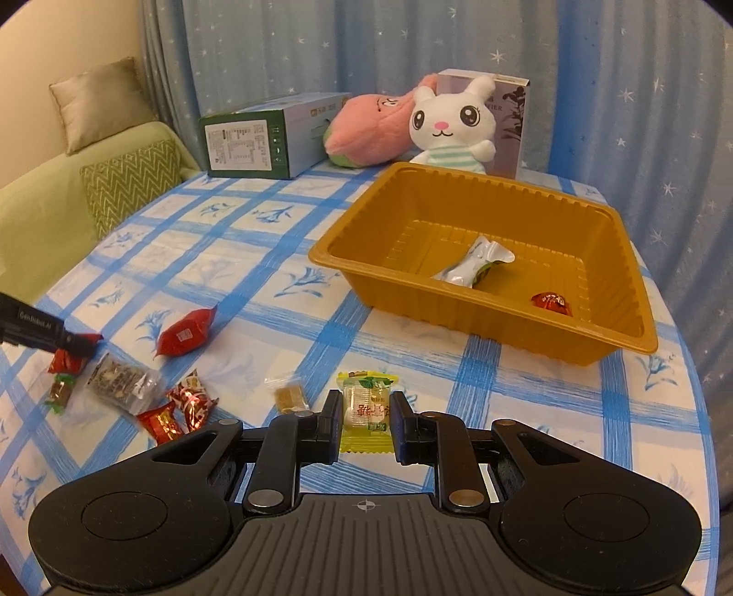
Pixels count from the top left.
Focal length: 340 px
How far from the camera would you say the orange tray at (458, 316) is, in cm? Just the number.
26.0

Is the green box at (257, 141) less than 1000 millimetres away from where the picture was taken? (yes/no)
Yes

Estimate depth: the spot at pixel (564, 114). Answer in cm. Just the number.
51.6

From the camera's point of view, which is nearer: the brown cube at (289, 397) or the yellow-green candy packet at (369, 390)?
yellow-green candy packet

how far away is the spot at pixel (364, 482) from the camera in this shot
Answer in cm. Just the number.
19.4

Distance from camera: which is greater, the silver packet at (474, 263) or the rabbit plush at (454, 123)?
rabbit plush

